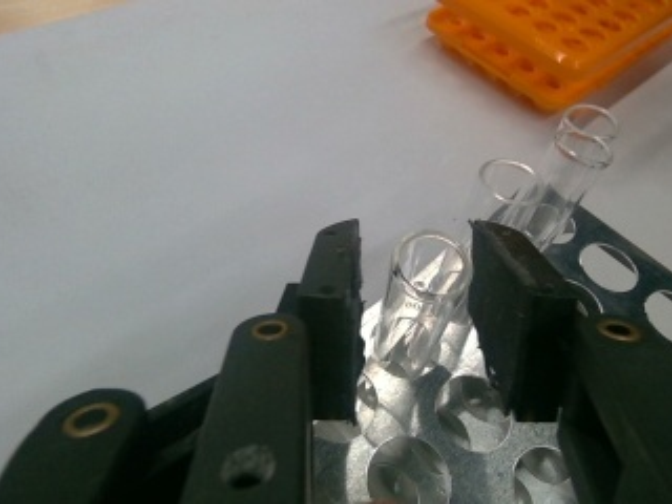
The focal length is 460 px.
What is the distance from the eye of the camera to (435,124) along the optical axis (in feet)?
0.945

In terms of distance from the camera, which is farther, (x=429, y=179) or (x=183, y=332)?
(x=429, y=179)

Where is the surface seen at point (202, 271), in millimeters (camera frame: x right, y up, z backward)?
(-61, -9, -214)

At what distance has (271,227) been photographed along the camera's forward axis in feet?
0.759

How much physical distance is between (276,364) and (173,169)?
209 mm

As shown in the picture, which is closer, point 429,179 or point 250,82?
point 429,179

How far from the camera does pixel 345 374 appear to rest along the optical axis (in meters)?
0.080

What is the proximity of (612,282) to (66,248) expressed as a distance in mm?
224

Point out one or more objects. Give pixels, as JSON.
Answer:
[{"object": "glass tube", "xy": [427, 292]}]

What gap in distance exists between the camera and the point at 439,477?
0.084m

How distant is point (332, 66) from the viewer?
0.317 meters

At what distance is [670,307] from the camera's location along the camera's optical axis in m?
0.132

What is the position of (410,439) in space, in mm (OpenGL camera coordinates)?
(15, -36, -87)

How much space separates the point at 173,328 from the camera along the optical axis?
19.7cm

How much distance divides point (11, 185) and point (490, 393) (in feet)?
0.809

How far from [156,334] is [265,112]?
0.152 meters

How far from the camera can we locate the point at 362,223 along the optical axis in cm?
23.7

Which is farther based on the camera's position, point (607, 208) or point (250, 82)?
point (250, 82)
